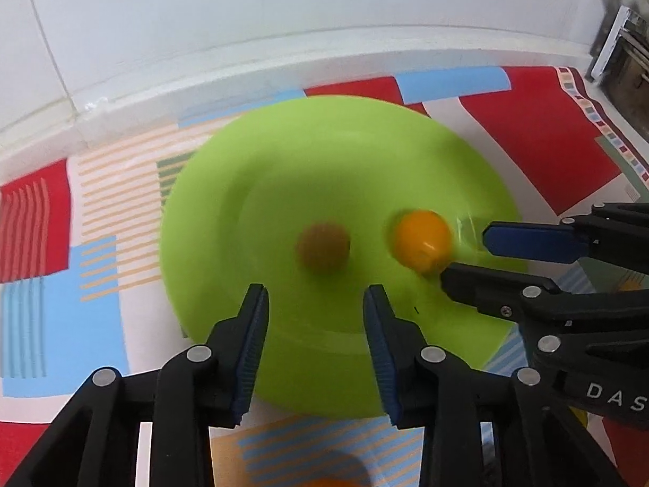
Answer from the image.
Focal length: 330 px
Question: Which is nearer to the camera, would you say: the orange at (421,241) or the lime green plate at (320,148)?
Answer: orange

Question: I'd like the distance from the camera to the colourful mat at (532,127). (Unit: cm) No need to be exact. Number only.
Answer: 27

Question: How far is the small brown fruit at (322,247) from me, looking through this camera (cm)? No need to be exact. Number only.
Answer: 17

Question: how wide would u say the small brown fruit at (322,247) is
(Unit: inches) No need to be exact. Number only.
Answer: 1

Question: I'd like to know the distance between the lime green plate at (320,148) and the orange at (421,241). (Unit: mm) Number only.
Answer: 101

